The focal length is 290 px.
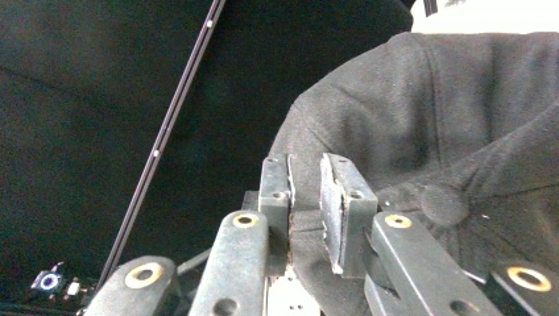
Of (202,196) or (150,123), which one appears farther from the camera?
(202,196)

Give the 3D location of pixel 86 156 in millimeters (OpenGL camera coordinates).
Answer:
(-709, 6, -1048)

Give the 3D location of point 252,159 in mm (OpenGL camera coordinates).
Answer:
(-114, -10, -1233)

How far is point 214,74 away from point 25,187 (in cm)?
78.9

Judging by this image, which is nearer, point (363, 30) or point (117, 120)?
point (117, 120)

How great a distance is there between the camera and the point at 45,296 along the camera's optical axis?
1.103 m

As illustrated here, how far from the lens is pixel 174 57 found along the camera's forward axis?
1.041 m

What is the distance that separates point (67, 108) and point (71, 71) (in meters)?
0.128

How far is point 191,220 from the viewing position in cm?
123.3

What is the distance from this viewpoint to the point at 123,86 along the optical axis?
1022 millimetres

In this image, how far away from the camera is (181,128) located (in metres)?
1.114

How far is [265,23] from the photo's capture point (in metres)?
1.104

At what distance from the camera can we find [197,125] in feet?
3.709

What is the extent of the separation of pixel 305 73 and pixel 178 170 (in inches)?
25.82

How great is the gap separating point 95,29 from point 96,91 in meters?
0.205

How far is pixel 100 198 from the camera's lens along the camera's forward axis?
1.100 m

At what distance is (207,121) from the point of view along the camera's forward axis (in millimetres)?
1138

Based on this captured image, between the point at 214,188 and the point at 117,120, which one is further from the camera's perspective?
the point at 214,188

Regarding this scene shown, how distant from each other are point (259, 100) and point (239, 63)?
16.3 centimetres

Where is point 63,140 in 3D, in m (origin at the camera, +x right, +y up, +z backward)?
(-0.767, 0.062, -1.015)

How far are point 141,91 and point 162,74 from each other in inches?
3.89
